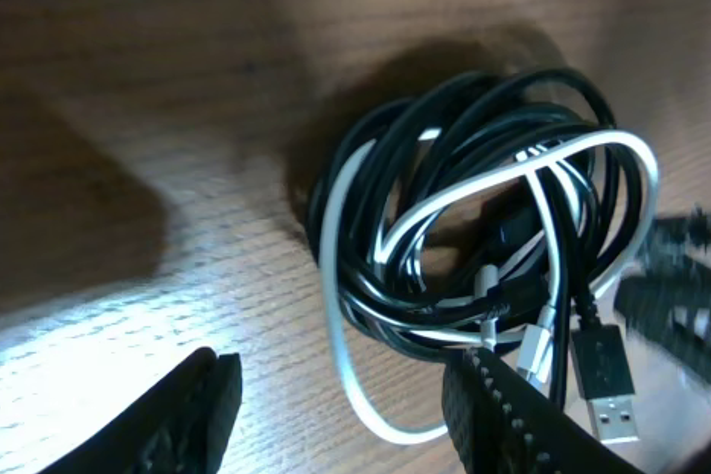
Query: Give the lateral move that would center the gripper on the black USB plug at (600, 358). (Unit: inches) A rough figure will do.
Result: right by 3in
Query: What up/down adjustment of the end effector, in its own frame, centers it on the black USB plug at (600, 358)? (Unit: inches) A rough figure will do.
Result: down by 1in
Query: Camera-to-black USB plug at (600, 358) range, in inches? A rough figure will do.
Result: 5in
